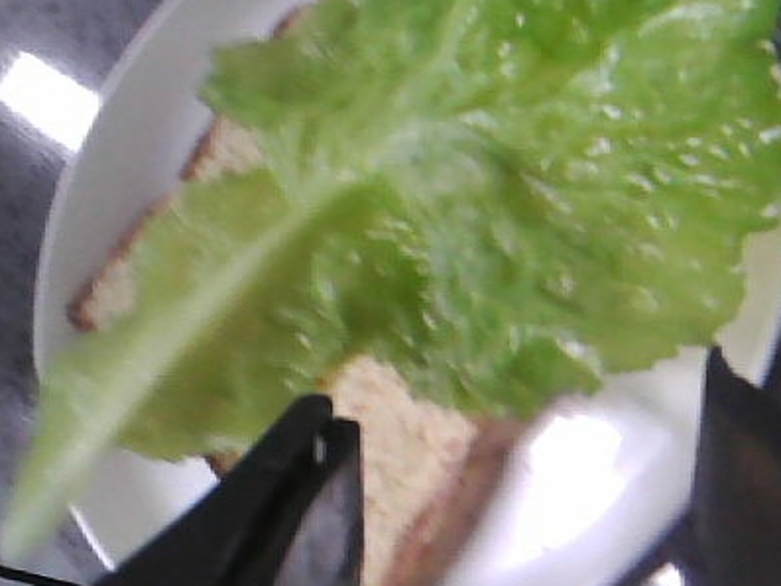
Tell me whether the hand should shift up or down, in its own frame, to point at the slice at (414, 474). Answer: down
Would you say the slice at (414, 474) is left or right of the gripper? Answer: left
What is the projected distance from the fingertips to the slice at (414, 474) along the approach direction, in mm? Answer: 57mm
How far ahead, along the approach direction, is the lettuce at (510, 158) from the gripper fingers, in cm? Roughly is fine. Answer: 7cm
